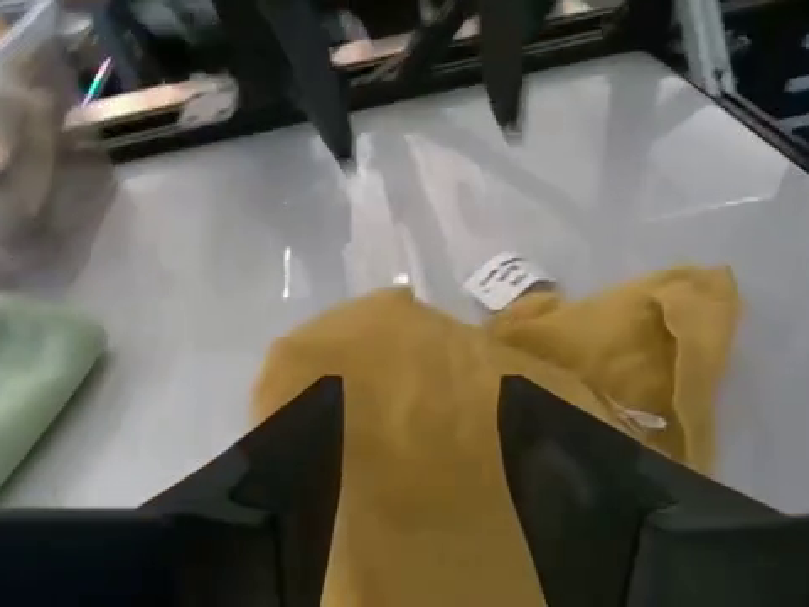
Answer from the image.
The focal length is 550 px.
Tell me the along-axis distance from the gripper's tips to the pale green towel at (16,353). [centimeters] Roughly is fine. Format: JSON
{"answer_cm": 18}
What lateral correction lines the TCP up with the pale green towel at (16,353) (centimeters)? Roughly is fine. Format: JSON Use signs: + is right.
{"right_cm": -21}
